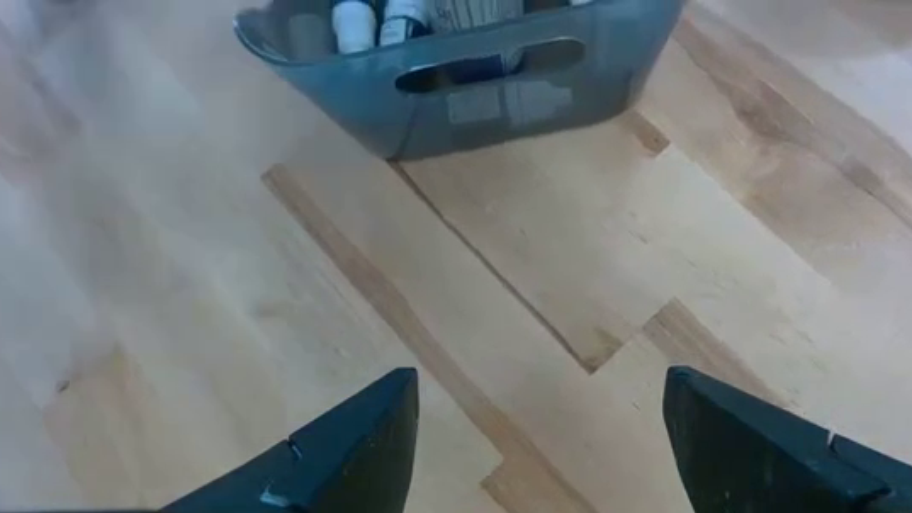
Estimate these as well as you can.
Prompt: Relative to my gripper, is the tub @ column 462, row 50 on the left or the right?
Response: left

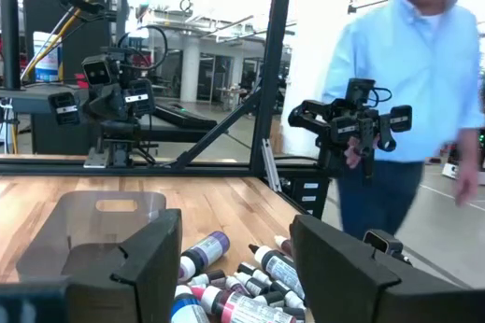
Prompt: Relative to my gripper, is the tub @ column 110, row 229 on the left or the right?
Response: left

